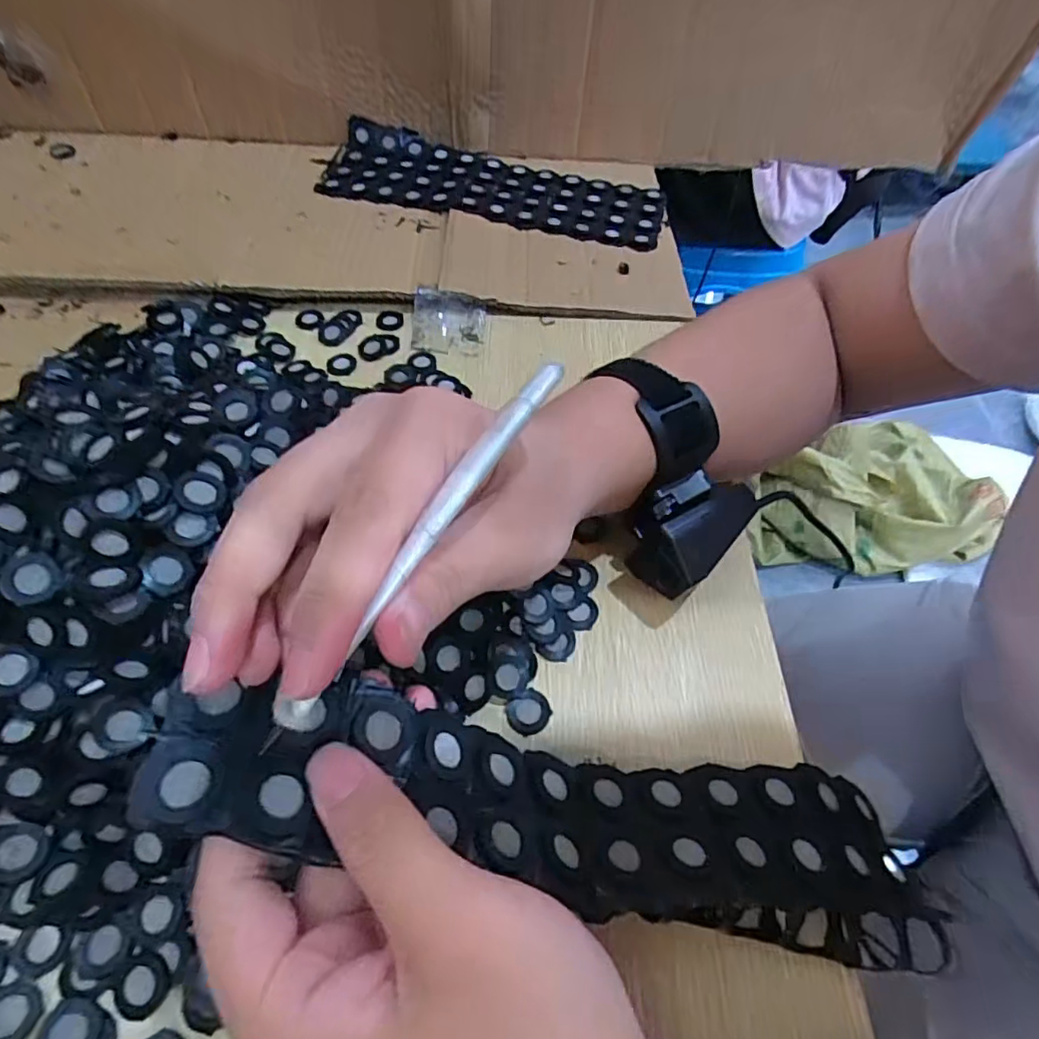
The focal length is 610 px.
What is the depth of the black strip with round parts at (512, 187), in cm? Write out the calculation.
Endpoints: (333, 153), (661, 231)
Physical size ≈ 28.1 cm
Size in pixels = √((661 − 333)² + (231 − 153)²) = 337 px
Depth = focal length × physical size / size in pixels = 610 × 28.1 / 337 = 50.9 cm
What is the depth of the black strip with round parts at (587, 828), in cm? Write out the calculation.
Endpoints: (140, 764), (943, 915)
Physical size ≈ 27.7 cm
Size in pixels = √((943 − 140)² + (915 − 764)²) = 817 px
Depth = focal length × physical size / size in pixels = 610 × 27.7 / 817 = 20.7 cm
